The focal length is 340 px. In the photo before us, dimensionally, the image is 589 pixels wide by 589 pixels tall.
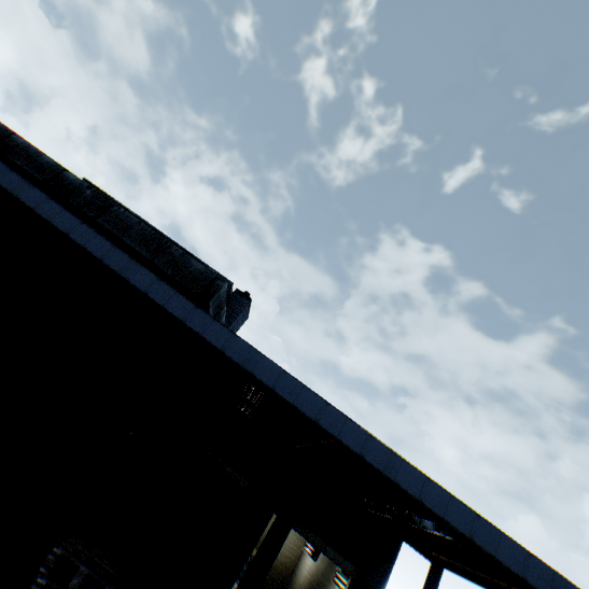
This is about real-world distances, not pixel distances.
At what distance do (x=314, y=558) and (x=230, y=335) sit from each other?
42.0ft

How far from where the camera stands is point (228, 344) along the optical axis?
243 inches

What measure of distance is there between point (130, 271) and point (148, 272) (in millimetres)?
311

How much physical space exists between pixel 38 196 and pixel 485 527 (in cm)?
994

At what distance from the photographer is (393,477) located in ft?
19.1

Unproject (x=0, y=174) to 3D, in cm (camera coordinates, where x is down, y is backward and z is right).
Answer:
(-243, -666, -598)

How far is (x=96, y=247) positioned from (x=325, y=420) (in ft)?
17.4

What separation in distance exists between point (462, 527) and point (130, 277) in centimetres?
695

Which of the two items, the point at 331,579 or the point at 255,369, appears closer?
the point at 255,369

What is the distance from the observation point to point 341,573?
11.4 m

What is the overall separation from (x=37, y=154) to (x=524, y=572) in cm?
1322

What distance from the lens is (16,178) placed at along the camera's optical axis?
22.0ft

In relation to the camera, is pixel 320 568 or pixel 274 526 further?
pixel 320 568

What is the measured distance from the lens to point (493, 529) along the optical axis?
5792mm

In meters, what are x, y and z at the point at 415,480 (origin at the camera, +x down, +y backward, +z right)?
(3.01, -5.85, 1.94)

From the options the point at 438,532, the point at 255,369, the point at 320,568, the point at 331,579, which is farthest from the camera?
the point at 320,568

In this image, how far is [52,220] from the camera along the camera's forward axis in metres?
6.48

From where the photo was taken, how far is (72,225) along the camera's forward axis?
6.51m

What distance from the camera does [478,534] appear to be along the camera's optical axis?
571 centimetres

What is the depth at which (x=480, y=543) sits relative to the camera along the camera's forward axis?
5.67 m

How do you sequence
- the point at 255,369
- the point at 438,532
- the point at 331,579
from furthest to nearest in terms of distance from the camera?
1. the point at 331,579
2. the point at 438,532
3. the point at 255,369

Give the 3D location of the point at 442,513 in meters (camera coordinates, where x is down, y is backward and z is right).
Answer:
(3.44, -5.74, 2.31)
